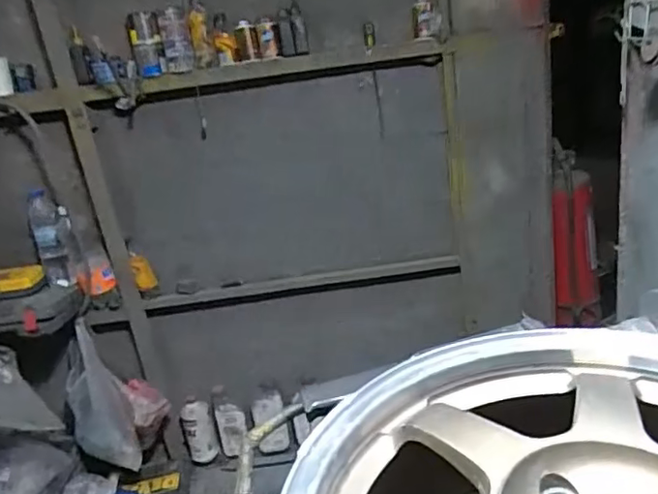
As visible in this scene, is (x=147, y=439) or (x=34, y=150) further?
(x=147, y=439)

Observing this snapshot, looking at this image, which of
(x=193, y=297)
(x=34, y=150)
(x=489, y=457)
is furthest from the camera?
(x=193, y=297)

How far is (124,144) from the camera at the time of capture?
1589 mm

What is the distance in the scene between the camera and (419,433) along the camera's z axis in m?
0.465

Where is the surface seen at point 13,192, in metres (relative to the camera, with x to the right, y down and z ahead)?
(-0.777, -0.135, 1.496)

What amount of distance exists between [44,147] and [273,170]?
575 millimetres

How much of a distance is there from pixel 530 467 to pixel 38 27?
1447mm

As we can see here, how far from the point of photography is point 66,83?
1.452 meters

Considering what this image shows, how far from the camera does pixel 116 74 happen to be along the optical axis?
1.415 metres

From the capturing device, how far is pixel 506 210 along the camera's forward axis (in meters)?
1.677

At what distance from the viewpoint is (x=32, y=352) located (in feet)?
5.344

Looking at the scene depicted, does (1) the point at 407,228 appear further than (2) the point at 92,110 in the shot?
Yes

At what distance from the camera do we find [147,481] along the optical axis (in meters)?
1.607

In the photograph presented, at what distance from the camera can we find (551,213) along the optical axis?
1632 millimetres

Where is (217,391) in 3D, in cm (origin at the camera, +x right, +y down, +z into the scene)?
(-31.5, 41.1, 167.8)

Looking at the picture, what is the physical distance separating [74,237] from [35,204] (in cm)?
11.9

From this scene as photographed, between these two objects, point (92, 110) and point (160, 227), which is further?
point (160, 227)

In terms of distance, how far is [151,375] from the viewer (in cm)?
165.3

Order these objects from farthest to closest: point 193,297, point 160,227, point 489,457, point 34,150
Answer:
point 160,227 > point 193,297 > point 34,150 > point 489,457

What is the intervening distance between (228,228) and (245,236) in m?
0.057

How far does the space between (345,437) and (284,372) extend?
4.067 feet

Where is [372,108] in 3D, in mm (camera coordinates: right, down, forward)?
(117, -373, 1567)

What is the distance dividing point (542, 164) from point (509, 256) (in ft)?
1.014
